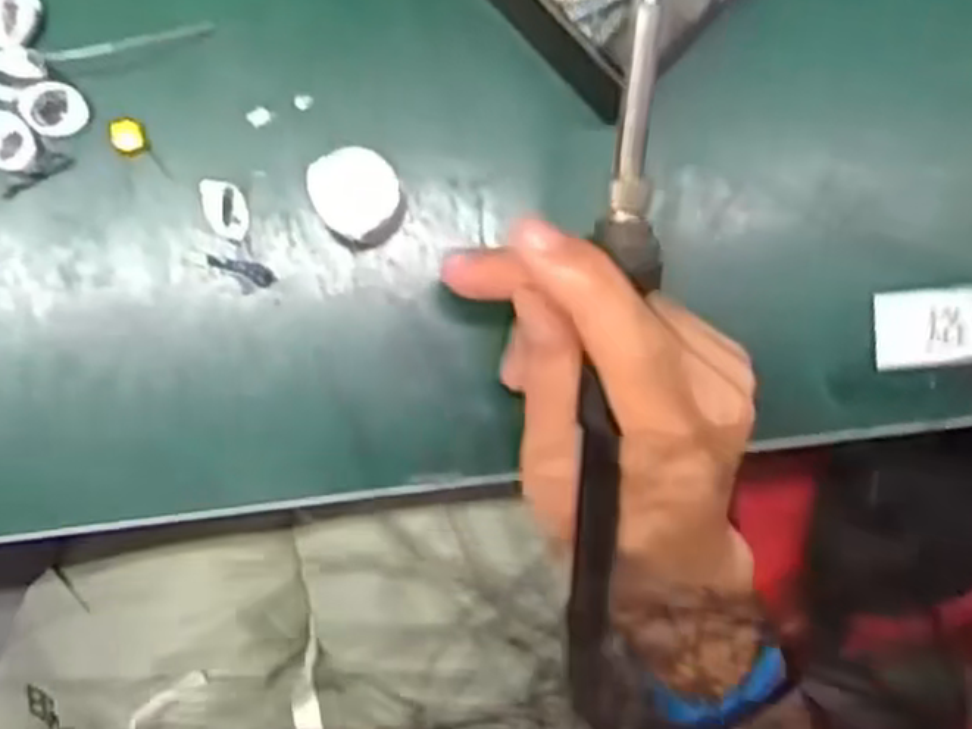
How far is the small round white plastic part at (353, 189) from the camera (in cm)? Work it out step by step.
Endpoints: (353, 145), (354, 245)
True size ≈ 3.3 cm
Size in the image = √((354 - 353)² + (245 - 145)²) = 100 px
Focal length ≈ 1060 px
Depth = focal length · true size / size in the image = 1060 · 3.3 / 100 = 35.0 cm
